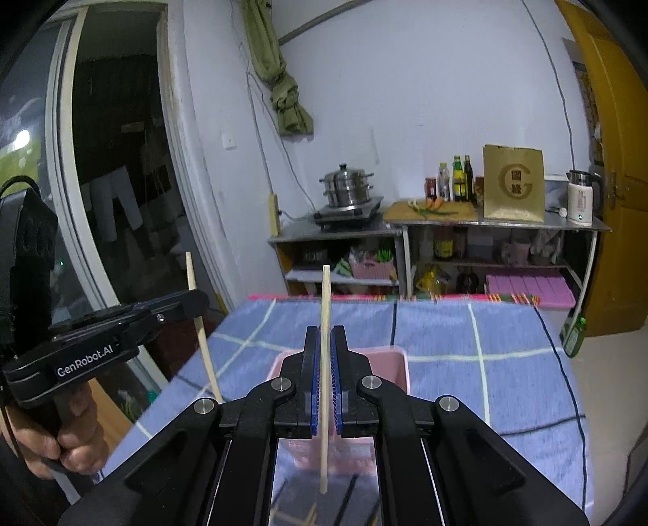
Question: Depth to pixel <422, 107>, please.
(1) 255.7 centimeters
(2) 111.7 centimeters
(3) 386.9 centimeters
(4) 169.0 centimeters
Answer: 2

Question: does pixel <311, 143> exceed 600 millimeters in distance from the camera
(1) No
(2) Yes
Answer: 2

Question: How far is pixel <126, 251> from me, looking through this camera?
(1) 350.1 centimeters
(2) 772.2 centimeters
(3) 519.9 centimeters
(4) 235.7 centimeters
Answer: 4

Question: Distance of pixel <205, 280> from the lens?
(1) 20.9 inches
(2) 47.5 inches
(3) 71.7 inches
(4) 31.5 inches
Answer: 3

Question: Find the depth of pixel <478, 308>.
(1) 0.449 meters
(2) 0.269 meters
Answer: 1

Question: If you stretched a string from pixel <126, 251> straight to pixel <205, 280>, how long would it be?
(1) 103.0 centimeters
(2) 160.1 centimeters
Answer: 2

